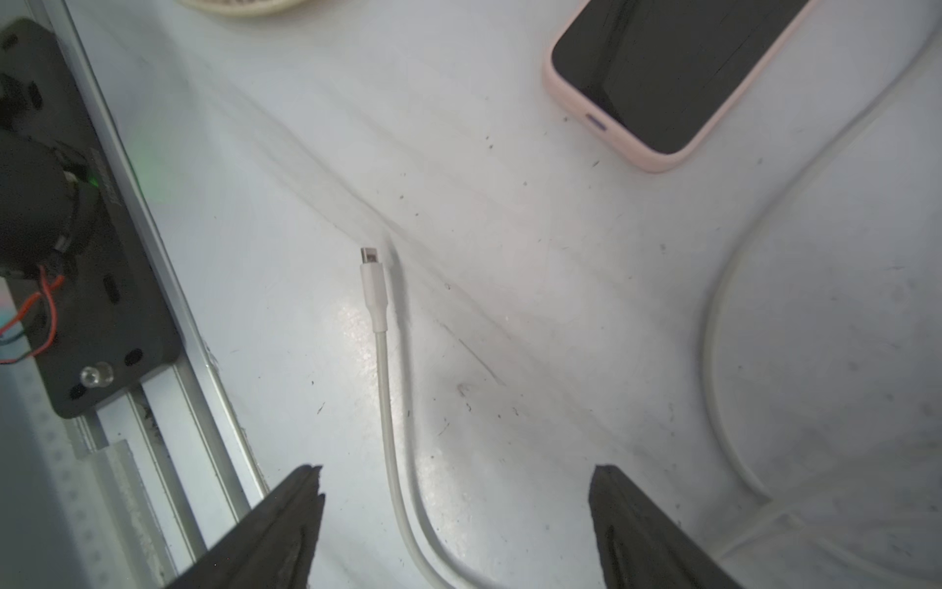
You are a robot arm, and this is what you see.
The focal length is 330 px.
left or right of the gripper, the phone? To reach the phone, the hand has to go right.
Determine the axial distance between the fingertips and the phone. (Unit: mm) Only counting the approach direction, the phone is forward of the fingertip plane by 108 millimeters.
